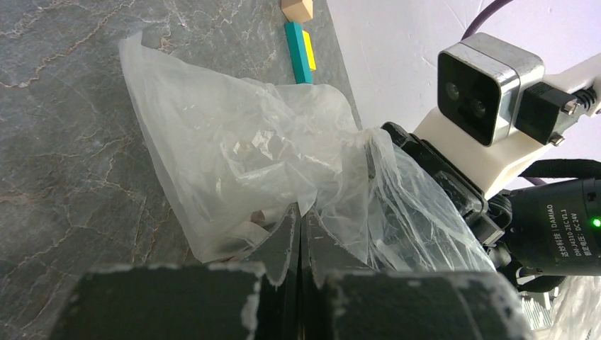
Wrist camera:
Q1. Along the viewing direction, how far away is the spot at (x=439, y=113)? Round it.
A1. Roughly 18 cm from the viewpoint.

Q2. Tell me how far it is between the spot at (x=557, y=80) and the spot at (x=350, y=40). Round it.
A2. It's about 56 cm.

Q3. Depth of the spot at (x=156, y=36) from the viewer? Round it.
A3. I'd say 19 cm.

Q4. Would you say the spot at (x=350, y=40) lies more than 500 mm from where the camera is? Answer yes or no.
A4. yes

